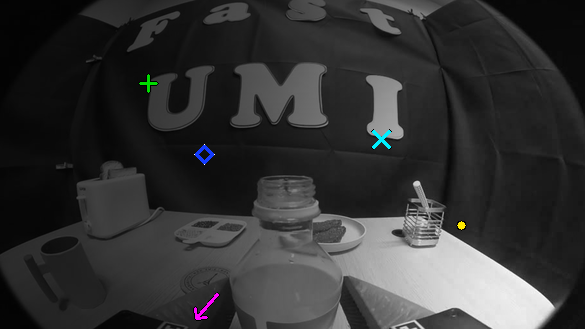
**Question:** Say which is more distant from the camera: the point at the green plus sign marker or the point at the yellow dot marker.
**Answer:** point at the green plus sign marker

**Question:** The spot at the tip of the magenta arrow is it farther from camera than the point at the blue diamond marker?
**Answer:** No

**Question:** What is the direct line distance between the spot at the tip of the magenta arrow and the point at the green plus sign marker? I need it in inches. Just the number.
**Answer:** 39.4

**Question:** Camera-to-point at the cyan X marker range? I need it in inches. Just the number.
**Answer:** 27.7

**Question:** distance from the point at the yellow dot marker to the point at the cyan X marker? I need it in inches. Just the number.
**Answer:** 20.2

